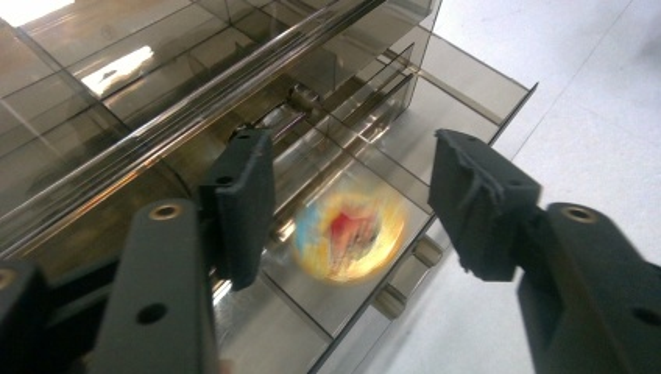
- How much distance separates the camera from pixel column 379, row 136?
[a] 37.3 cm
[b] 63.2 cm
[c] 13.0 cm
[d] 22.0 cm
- [d] 22.0 cm
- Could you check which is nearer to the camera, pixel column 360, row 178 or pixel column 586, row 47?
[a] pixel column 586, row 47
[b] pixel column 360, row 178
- [b] pixel column 360, row 178
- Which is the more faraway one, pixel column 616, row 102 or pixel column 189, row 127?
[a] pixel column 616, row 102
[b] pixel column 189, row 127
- [a] pixel column 616, row 102
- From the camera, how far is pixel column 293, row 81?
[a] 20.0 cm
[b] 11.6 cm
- [b] 11.6 cm
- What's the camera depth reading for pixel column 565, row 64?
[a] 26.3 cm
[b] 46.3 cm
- [a] 26.3 cm
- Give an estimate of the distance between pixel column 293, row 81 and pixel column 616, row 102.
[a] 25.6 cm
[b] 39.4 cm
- [a] 25.6 cm
